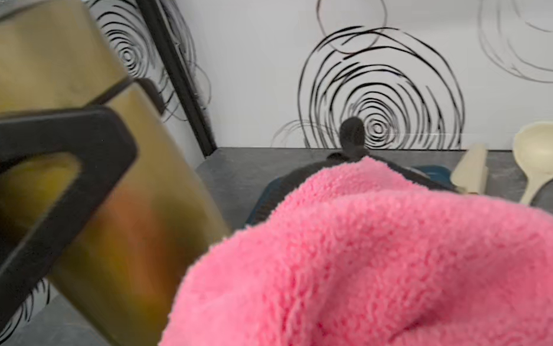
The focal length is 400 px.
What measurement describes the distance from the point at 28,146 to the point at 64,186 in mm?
14

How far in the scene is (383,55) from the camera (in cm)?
67.7

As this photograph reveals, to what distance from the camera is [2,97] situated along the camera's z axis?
0.353 ft

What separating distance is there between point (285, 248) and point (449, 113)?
2.169 feet

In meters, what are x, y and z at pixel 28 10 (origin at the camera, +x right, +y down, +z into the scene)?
(-0.066, -0.040, 0.112)

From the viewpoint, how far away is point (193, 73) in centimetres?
93.8

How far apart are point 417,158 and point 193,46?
536 mm

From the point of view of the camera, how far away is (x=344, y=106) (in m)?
0.762

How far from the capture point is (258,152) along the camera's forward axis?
86.2cm

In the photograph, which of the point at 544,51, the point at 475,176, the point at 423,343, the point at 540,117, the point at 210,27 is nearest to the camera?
the point at 423,343

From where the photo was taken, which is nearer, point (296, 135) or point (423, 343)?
point (423, 343)

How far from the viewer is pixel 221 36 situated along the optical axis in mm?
845

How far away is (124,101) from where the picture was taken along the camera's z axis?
125mm

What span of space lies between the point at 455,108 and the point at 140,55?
2.059 ft

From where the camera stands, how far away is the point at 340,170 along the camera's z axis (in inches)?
3.62

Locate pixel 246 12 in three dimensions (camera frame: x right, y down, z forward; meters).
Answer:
(-0.055, -0.278, 0.782)

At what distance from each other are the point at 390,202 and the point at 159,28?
896 mm

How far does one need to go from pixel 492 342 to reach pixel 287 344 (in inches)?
1.37

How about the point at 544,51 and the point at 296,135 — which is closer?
the point at 544,51

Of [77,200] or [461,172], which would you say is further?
[461,172]

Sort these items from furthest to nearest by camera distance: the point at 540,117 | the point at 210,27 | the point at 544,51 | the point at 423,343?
the point at 210,27, the point at 540,117, the point at 544,51, the point at 423,343

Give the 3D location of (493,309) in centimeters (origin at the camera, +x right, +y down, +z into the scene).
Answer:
(3.8, 2.2, 6.7)

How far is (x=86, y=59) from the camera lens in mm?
118
